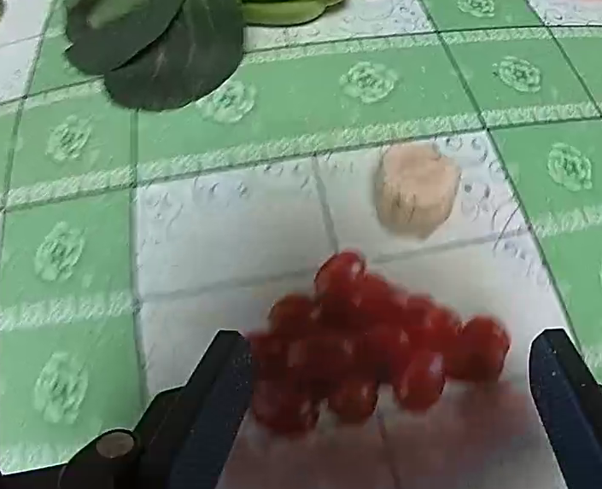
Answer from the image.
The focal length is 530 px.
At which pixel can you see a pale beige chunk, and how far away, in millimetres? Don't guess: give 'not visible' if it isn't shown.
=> (417, 190), 162 millimetres
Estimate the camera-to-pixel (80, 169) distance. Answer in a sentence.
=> Its depth is about 195 millimetres.
